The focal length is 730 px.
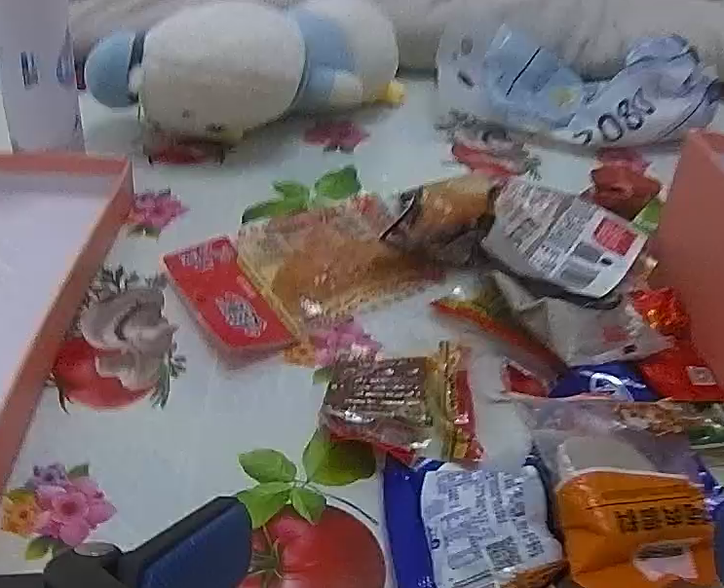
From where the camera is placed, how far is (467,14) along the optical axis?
67.1 centimetres

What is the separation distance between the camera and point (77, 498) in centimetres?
32.0

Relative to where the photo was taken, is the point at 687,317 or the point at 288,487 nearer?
the point at 288,487

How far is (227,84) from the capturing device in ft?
1.710

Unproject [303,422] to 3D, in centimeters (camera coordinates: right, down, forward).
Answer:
(-3.1, 6.6, 37.2)

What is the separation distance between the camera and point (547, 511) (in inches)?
11.72

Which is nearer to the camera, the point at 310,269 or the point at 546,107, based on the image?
the point at 310,269

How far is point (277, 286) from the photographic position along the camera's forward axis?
1.461ft

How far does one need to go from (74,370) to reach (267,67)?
0.270m

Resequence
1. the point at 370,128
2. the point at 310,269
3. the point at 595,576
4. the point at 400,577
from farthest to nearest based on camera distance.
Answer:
the point at 370,128 > the point at 310,269 > the point at 400,577 > the point at 595,576

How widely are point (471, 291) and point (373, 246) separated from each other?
7.1cm

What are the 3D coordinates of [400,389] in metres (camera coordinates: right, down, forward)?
(0.019, 0.050, 0.379)

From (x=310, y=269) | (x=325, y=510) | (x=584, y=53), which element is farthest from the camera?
(x=584, y=53)

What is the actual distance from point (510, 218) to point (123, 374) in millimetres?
250

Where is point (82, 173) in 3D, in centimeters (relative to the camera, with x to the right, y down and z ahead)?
(-20.7, -8.9, 50.4)

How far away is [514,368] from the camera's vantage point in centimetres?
41.3

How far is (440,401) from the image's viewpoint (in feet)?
1.247

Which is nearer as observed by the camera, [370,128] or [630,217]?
[630,217]

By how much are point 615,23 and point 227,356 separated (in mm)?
590

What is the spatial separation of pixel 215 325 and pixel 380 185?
0.201 meters

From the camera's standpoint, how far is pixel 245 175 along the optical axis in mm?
553

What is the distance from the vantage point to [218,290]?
1.427ft

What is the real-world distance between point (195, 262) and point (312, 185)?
0.430 ft
